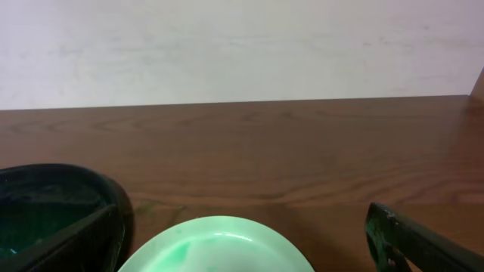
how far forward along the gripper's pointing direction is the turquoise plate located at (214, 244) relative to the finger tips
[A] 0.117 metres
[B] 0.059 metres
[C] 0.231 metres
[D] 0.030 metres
[A]

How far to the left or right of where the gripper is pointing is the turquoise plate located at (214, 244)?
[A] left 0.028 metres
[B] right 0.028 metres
[A]

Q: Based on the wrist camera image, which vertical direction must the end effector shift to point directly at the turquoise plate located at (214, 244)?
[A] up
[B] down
[B]

